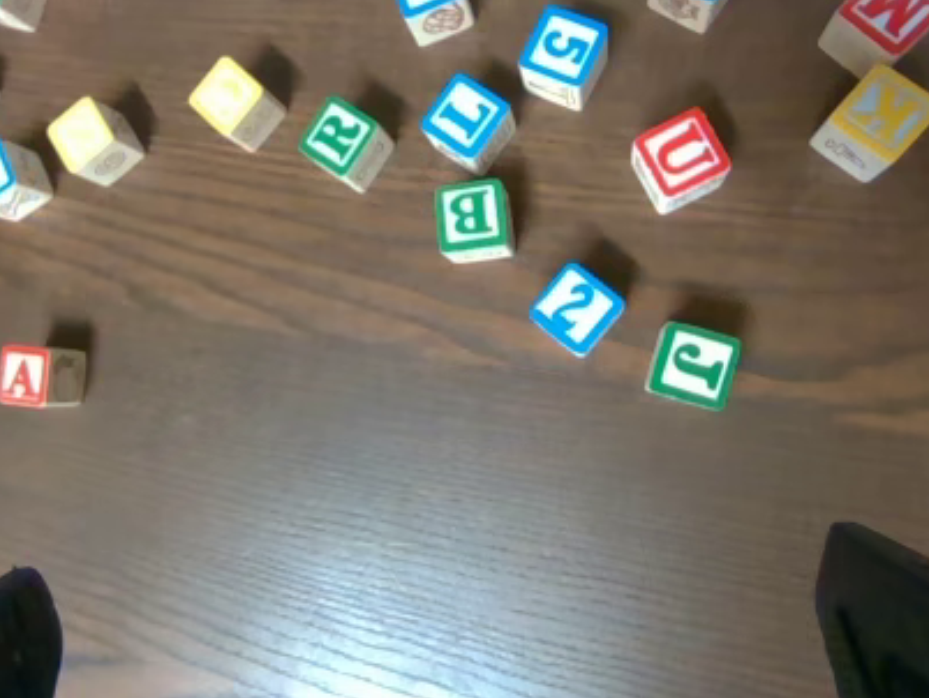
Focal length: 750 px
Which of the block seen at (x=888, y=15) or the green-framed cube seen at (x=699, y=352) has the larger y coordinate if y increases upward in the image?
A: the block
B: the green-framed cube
A
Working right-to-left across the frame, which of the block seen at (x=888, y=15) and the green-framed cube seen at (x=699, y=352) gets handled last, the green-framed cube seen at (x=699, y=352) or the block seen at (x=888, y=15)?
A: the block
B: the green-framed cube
B
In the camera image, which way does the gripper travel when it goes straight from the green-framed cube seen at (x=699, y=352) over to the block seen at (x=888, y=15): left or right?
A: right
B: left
A
